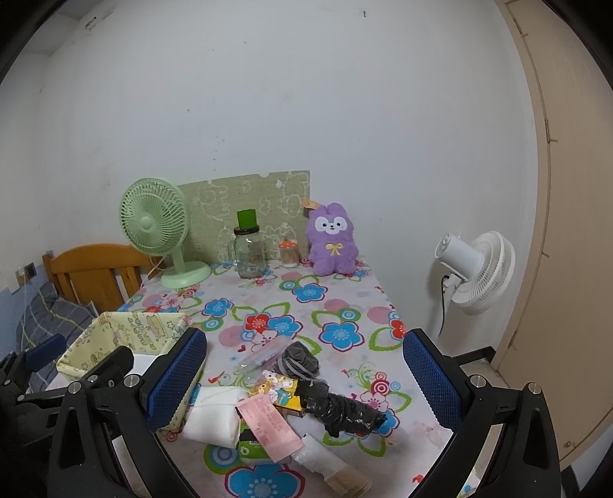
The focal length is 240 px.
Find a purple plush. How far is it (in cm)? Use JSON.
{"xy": [333, 253], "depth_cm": 62.3}
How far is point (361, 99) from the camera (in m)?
0.591
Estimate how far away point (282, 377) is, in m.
0.291
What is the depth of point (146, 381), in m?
0.064
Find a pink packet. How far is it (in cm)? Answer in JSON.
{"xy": [279, 441], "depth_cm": 19.3}
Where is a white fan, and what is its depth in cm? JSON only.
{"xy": [482, 267], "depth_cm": 57.4}
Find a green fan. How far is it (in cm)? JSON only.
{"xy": [154, 218], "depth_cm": 49.2}
